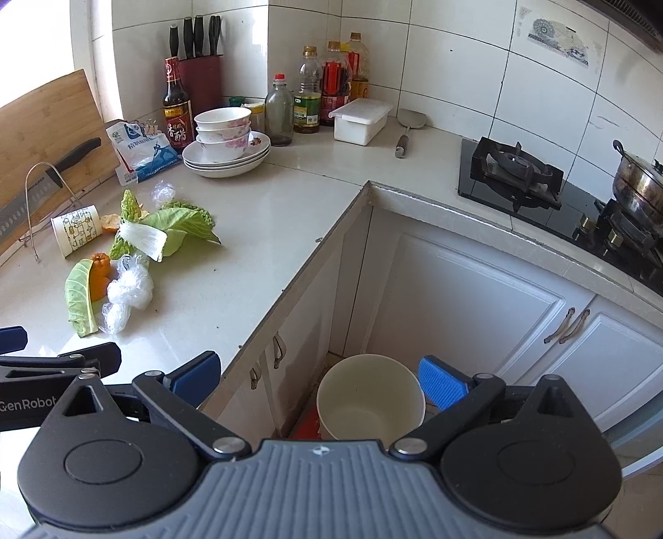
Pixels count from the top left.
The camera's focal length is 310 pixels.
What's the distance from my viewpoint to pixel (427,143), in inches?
about 30.8 inches

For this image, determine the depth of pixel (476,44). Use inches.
about 25.7 inches

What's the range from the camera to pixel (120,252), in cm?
about 34.7 centimetres

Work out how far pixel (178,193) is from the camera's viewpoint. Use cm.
about 51.9 centimetres

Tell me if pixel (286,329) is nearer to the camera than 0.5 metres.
no

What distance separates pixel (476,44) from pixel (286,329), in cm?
about 100.7 centimetres

